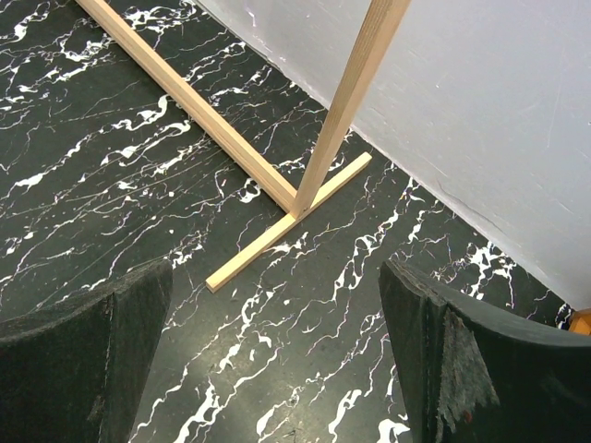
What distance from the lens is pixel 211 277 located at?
0.38m

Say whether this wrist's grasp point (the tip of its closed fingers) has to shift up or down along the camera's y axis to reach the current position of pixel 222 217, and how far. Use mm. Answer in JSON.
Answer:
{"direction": "up", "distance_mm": 26}

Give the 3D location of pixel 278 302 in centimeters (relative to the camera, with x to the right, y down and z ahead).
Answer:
(-2.0, 8.7, 41.0)

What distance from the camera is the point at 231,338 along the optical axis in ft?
1.26

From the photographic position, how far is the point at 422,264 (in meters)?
0.47

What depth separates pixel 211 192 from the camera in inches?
17.71

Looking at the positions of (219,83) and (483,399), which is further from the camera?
(219,83)

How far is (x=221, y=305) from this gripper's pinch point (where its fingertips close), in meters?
0.27

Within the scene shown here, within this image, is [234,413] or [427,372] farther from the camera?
[234,413]

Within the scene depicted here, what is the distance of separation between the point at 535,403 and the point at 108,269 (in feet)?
1.34

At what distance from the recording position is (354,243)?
0.46 meters

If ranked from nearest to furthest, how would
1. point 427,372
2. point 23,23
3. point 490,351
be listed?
point 490,351 → point 427,372 → point 23,23

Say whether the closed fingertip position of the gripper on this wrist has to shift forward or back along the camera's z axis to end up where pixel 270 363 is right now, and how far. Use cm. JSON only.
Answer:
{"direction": "forward", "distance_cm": 23.3}

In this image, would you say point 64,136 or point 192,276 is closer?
point 192,276

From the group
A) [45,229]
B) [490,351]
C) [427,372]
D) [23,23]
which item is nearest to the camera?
[490,351]

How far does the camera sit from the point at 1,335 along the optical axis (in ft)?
0.23

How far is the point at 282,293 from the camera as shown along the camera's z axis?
16.36 inches

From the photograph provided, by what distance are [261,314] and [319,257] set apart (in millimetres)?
99

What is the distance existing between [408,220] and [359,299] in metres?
0.14

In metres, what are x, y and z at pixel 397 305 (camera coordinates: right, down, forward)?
(0.036, 0.028, 0.129)

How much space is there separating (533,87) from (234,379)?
1.372 ft

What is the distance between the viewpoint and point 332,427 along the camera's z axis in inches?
14.51

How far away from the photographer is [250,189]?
0.46 meters

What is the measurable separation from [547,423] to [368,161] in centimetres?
45.4

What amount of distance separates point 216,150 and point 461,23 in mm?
312

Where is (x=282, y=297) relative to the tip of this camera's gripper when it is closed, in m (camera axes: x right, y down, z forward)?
(-0.008, 0.066, 0.264)

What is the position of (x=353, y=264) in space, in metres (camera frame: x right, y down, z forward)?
(0.070, 0.048, 0.447)
